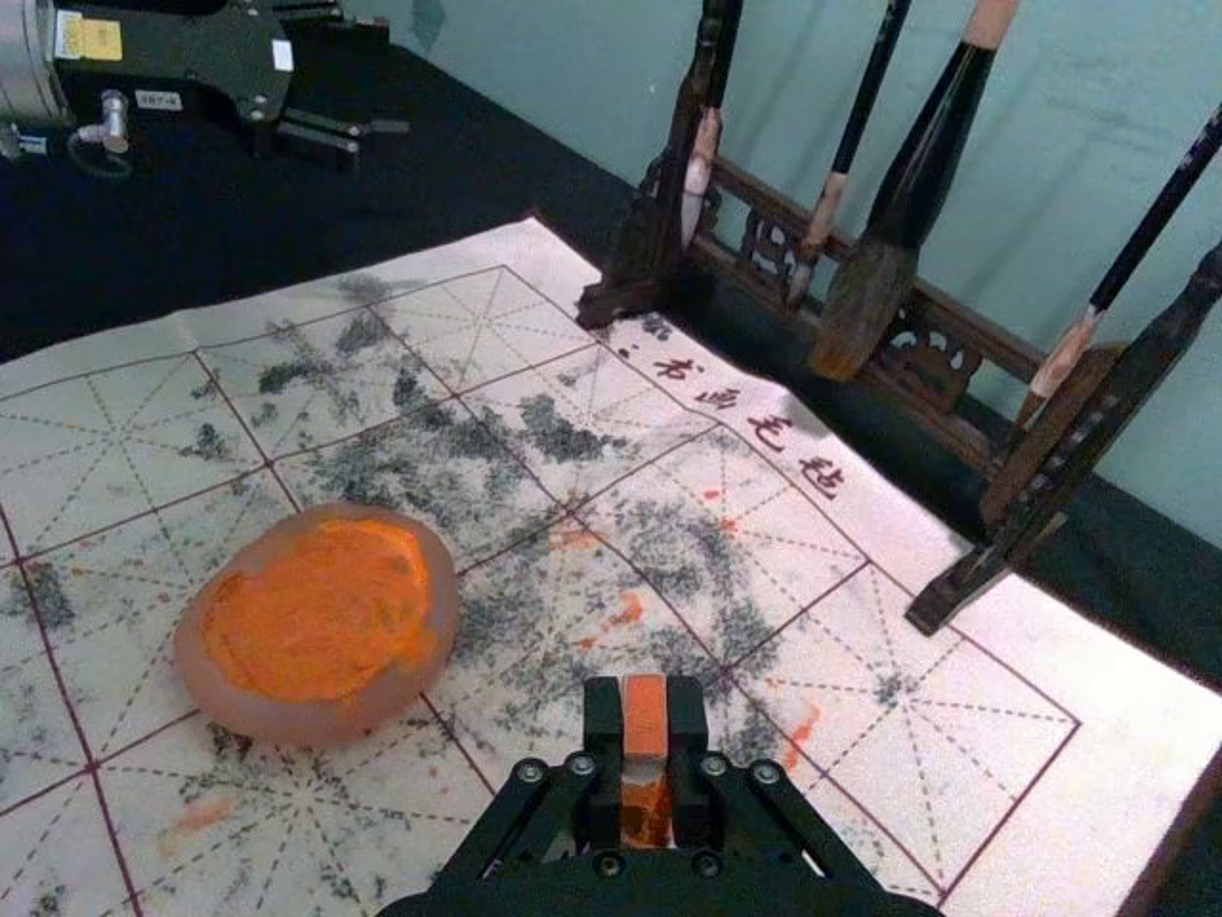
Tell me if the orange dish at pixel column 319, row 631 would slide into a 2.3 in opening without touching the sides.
no
